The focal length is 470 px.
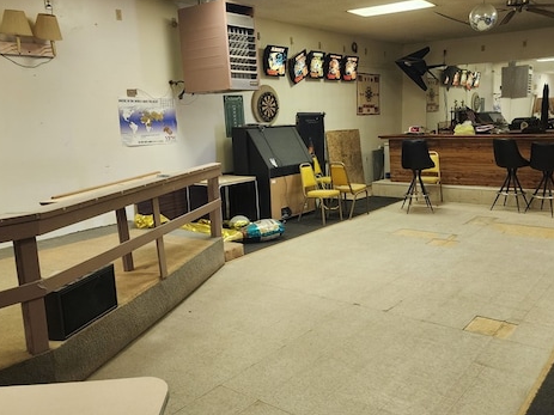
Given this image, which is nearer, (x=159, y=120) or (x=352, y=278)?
(x=352, y=278)

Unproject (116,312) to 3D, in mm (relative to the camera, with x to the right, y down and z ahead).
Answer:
(-1053, 694, 3211)

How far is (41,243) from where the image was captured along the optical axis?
4815mm

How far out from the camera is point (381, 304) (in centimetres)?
378

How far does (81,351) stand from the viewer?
2.86 metres

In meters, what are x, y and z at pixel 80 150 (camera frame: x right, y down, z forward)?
(-2.14, -0.63, 5.33)

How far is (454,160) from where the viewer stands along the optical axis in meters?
7.86

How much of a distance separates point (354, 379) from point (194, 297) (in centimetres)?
189

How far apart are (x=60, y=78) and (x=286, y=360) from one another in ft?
12.7

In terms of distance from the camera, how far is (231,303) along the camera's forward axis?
401 cm

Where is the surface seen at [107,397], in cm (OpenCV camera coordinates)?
(-46, 51, 132)

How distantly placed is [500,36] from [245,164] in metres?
6.28

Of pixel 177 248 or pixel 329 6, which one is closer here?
pixel 177 248

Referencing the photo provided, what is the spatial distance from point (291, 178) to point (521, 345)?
449cm

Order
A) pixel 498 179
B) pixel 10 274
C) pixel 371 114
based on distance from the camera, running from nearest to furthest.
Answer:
1. pixel 10 274
2. pixel 498 179
3. pixel 371 114

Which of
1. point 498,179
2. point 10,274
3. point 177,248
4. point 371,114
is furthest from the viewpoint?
point 371,114

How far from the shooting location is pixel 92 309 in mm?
2974

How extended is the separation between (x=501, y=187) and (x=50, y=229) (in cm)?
657

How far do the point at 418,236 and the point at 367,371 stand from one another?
130 inches

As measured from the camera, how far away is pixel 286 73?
7.98 m

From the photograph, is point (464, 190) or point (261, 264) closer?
point (261, 264)

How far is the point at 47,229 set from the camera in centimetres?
255

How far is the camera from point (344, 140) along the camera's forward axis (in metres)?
9.14
